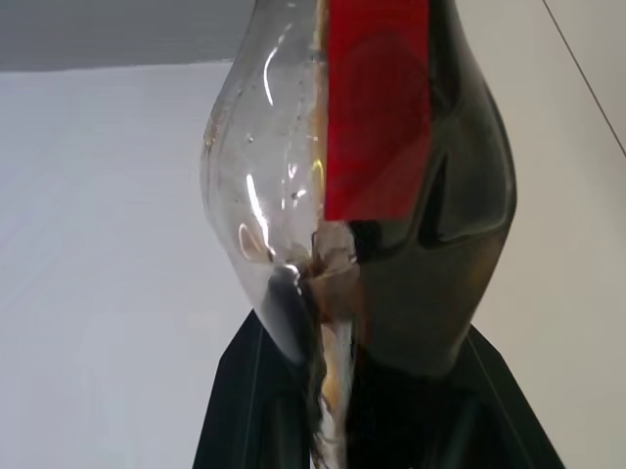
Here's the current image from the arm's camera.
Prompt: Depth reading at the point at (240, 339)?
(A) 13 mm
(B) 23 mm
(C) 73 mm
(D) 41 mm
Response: C

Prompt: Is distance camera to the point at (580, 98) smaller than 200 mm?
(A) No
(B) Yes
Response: A

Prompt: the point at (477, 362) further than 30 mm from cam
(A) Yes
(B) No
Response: A

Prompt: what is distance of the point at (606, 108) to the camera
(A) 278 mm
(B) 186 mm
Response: A

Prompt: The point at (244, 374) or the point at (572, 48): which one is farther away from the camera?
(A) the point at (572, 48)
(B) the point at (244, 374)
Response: A

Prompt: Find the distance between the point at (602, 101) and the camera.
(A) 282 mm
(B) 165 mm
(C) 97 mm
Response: A

